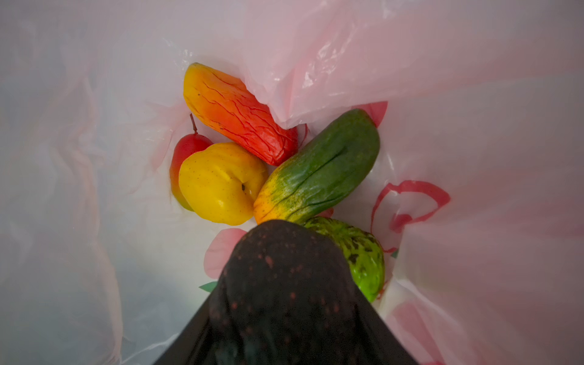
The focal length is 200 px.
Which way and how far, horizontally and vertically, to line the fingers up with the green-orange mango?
right: 2.1 centimetres / up: 3.1 centimetres
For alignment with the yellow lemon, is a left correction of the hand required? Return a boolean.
true
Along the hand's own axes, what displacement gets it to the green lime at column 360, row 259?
right: 5.1 centimetres / down: 2.3 centimetres / forward: 4.0 centimetres
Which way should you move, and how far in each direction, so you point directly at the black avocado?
left: 0.1 centimetres / up: 2.9 centimetres
